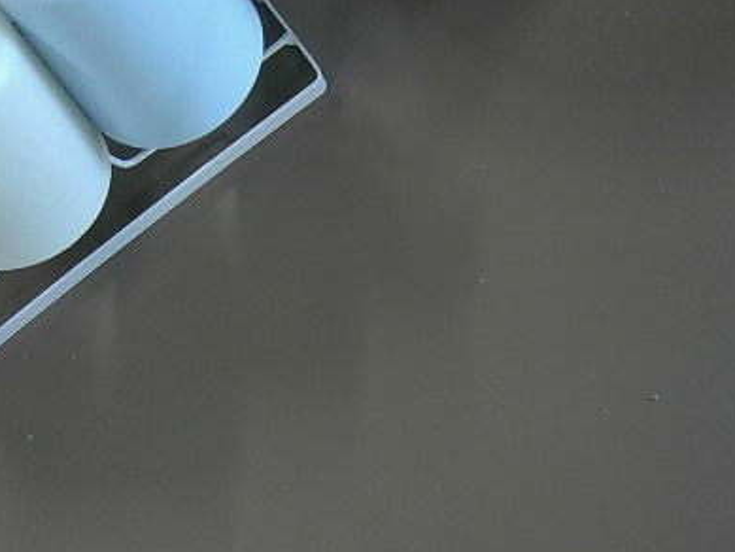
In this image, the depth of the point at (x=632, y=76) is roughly 39 cm.
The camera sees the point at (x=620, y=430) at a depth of 37 cm.
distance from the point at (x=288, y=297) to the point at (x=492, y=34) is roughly 15 cm
